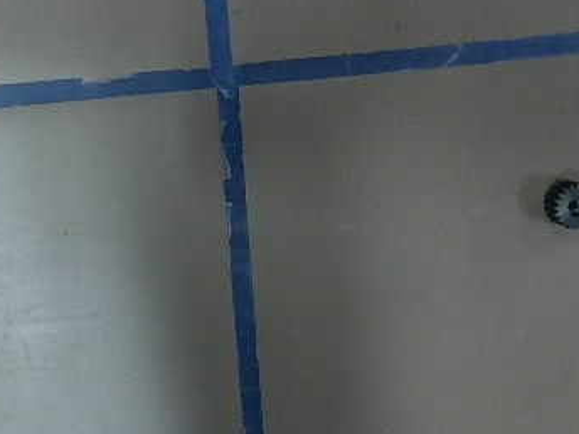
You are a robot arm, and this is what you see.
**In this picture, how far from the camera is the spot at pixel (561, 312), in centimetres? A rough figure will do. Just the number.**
40

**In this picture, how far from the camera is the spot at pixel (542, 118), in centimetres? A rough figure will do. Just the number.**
38

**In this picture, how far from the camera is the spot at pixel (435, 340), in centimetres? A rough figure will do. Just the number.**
39

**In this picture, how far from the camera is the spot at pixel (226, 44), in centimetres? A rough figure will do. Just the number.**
34

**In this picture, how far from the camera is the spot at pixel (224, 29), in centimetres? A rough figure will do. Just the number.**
34

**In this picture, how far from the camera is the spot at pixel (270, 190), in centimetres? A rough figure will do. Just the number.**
36

